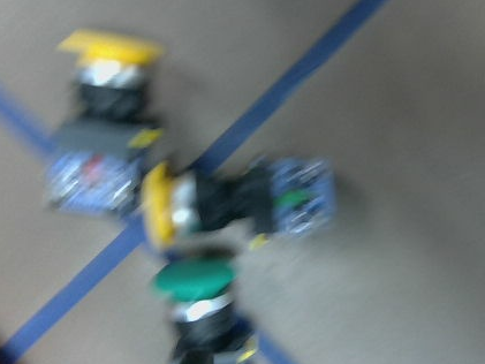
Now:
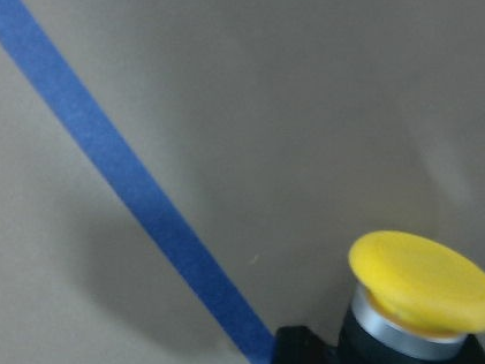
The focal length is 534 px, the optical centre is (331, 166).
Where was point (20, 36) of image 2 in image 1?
out of view
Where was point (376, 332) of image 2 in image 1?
moved
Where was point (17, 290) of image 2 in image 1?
out of view
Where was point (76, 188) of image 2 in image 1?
out of view
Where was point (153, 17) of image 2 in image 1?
out of view
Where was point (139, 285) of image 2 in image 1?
out of view
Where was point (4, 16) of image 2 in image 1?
out of view
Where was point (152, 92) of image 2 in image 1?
out of view
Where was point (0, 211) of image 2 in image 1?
out of view
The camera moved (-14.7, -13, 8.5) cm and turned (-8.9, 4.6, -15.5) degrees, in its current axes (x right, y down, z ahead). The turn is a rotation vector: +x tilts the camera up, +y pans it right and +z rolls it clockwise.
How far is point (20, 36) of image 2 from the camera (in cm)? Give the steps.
Same point in image 1: out of view, so can't triangulate
Depth: about 12.6 cm
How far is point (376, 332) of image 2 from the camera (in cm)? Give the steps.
Same point in image 1: it moved, so can't triangulate
Depth: about 12.7 cm
